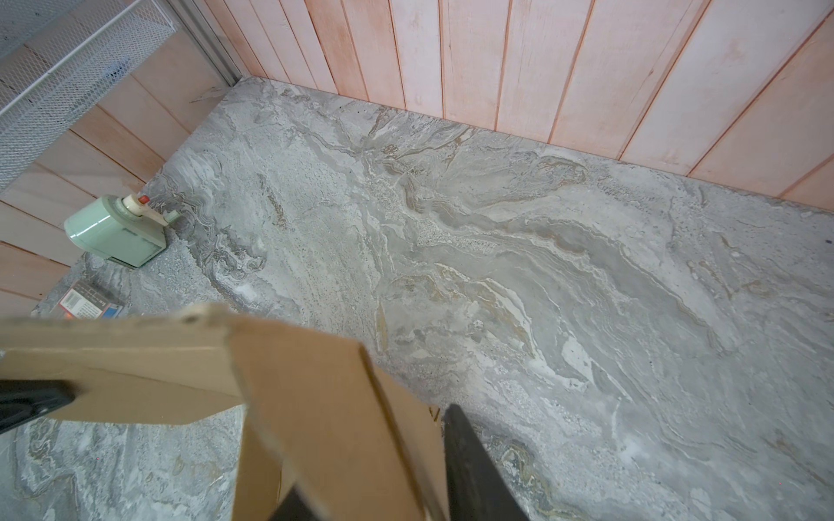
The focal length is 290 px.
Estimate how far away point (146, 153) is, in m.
0.563
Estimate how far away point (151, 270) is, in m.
0.425
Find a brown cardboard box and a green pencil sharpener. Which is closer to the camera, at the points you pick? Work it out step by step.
Brown cardboard box: pixel (334, 418), depth ≈ 6.3 cm
Green pencil sharpener: pixel (114, 229), depth ≈ 37.5 cm
Comparison: 6.3 < 37.5
Closer: brown cardboard box
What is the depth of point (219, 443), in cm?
30.1
